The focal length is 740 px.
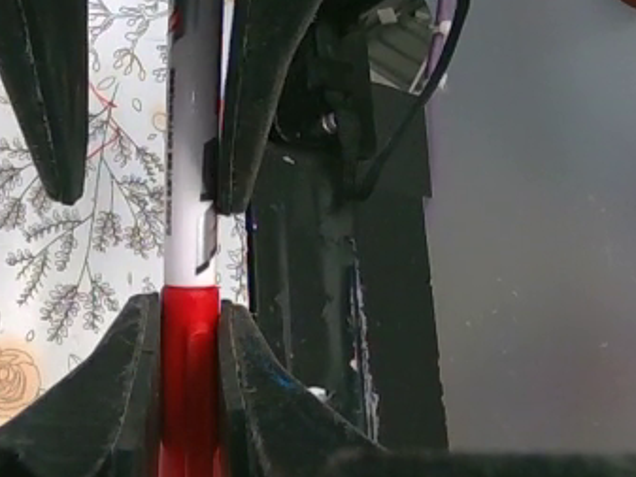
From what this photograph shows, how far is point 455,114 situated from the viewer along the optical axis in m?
0.481

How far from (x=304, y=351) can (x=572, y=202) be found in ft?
0.859

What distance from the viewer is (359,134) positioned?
40.6cm

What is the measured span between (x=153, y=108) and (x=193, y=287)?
22.7 centimetres

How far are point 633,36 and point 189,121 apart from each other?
23.96 inches

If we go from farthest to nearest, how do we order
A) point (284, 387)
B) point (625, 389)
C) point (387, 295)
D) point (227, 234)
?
point (625, 389) > point (387, 295) > point (227, 234) > point (284, 387)

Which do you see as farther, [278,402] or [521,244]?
[521,244]

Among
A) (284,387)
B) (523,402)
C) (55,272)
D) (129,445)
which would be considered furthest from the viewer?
(523,402)

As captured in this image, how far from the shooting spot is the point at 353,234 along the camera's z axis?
1.317 ft

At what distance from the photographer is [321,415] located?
9.0 centimetres

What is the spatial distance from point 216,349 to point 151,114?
0.754 ft

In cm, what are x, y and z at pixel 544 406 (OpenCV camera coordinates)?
(13.3, 10.0, 47.0)

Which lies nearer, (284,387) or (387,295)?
(284,387)

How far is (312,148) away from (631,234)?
295 millimetres

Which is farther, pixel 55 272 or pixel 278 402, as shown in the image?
pixel 55 272

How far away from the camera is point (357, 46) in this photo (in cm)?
42.7

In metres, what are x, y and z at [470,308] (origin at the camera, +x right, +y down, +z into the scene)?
(0.086, 0.040, 0.448)

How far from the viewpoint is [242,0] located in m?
0.101

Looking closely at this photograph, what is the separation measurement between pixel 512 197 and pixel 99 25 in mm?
288

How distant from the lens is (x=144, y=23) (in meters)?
0.346

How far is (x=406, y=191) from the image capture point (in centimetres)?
43.4

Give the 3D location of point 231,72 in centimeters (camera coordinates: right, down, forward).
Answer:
(-1.3, -2.5, 11.2)

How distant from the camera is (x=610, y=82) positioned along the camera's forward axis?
0.609 meters
